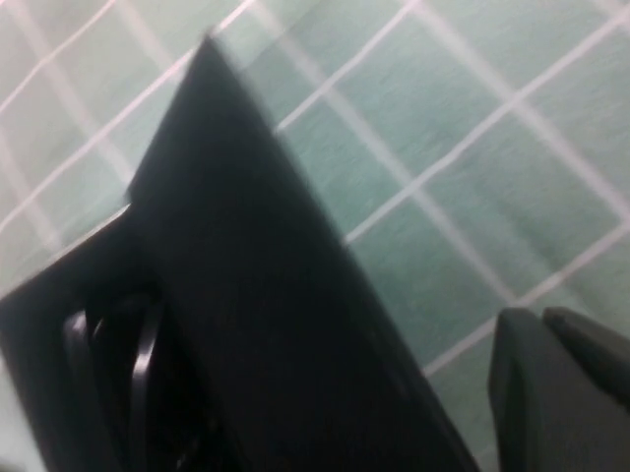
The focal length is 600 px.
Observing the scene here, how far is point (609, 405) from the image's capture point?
0.251 ft

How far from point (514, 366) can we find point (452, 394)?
3.98 inches

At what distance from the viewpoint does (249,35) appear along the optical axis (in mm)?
240

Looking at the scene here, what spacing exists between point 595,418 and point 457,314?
123 mm

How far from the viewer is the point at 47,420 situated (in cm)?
18.4

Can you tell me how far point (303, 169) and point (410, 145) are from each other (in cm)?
4.0

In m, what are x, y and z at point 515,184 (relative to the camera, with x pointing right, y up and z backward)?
(0.066, 0.021, -0.195)

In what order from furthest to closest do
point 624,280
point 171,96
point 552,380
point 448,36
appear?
point 171,96 > point 448,36 > point 624,280 > point 552,380

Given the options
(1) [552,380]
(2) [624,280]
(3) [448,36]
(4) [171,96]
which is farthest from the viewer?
(4) [171,96]

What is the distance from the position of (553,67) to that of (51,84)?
0.724 ft

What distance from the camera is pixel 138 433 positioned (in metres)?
0.173

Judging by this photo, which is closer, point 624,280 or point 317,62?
point 624,280

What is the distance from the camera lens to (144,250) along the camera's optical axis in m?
0.182

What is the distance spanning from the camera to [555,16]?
20.0 cm

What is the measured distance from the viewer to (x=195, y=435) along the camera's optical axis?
0.587ft

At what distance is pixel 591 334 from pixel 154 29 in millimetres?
231

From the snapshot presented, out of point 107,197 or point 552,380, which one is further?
point 107,197

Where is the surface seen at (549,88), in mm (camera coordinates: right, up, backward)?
(77, 52, -196)

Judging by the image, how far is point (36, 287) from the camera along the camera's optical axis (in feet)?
0.631

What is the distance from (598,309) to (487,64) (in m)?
0.089

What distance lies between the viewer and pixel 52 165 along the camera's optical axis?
0.277m

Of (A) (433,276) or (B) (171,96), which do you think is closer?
(A) (433,276)

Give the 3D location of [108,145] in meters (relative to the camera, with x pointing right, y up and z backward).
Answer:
(-0.090, 0.046, -0.266)
